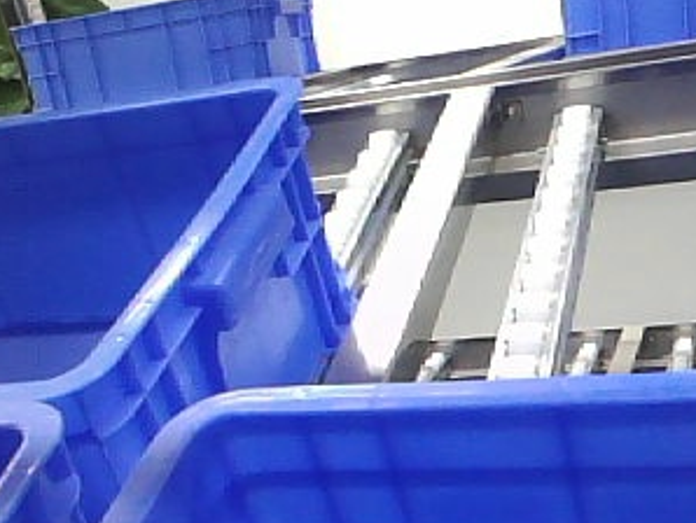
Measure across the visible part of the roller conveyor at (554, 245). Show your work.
True span ≈ 4.3 cm
Edges: (523, 238), (582, 252)
Apparent span = √((582 - 523)² + (252 - 238)²) = 61 px
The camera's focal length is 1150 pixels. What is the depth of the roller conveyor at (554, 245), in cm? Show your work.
Distance = focal length × true span / apparent span = 1150 × 4.3 / 61 = 81.1 cm
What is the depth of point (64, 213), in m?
0.791
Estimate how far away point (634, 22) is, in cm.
134.0
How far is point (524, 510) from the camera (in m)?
0.411
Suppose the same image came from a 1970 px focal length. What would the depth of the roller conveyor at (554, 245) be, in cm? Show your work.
Distance = focal length × true span / apparent span = 1970 × 4.3 / 61 = 138.9 cm
